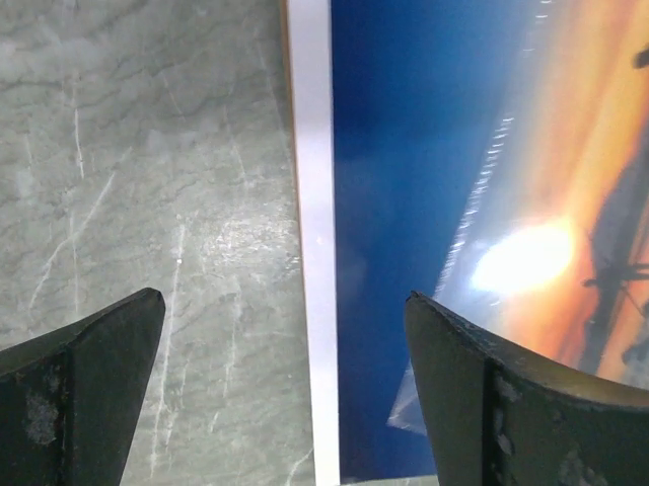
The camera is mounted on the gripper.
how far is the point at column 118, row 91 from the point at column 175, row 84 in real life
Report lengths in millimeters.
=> 26 mm
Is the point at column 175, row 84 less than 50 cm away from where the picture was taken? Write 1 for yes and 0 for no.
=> 1
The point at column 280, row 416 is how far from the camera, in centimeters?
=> 28.3 cm
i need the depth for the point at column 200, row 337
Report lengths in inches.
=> 9.8 in
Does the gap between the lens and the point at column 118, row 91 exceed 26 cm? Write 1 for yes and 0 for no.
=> 0
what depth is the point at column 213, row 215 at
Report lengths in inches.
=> 8.5 in
